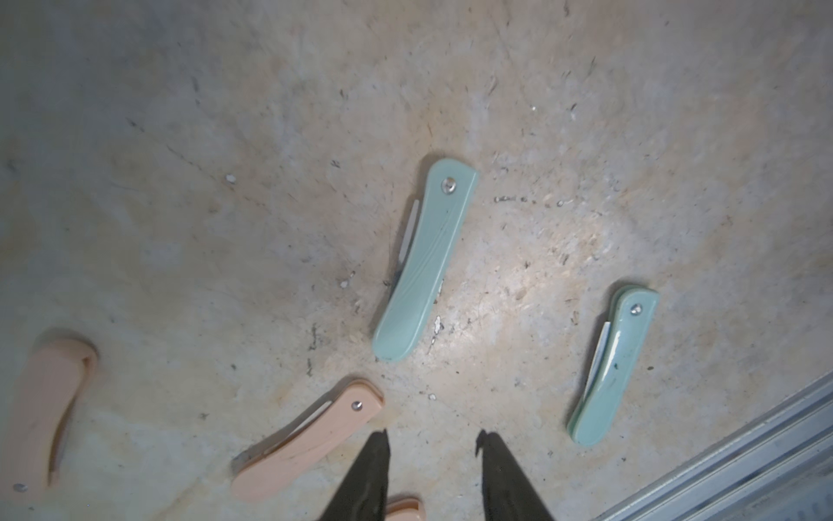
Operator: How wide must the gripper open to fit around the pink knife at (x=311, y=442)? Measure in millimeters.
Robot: 20 millimeters
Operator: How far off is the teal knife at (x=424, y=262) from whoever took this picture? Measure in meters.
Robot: 0.138 meters
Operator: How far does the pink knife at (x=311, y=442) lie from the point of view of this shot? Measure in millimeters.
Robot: 159 millimeters
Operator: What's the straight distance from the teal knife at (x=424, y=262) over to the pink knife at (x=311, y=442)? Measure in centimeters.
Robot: 11.2 centimeters
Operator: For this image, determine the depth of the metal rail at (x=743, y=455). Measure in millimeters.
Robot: 206 millimeters
